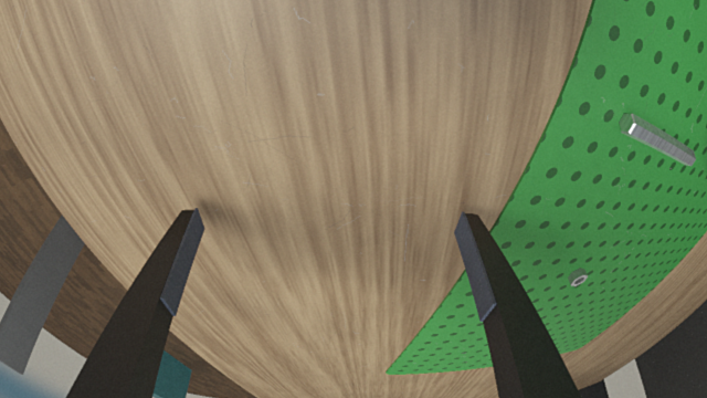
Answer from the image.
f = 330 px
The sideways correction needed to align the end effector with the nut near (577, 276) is 130 millimeters right.
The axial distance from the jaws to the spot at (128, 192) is 6 millimeters.
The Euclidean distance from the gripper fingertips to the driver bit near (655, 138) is 123 millimeters.
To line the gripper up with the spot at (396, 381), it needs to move 64 millimeters right.
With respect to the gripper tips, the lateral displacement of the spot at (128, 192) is 76 millimeters left.
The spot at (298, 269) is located 37 millimeters from the end effector's fingertips.
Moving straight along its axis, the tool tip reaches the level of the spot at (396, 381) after 8 millimeters.
